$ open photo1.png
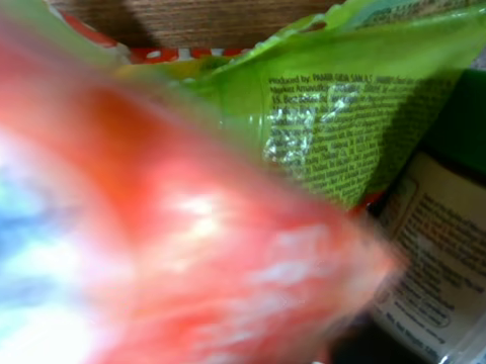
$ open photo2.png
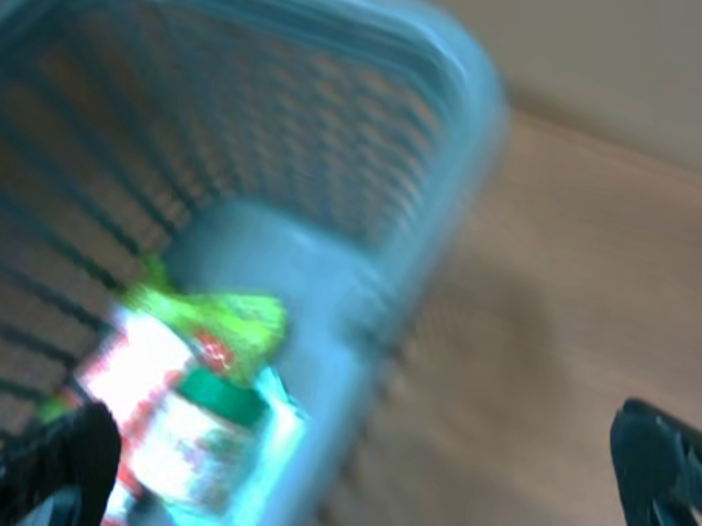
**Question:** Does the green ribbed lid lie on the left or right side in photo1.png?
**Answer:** right

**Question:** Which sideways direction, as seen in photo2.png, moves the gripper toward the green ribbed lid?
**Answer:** left

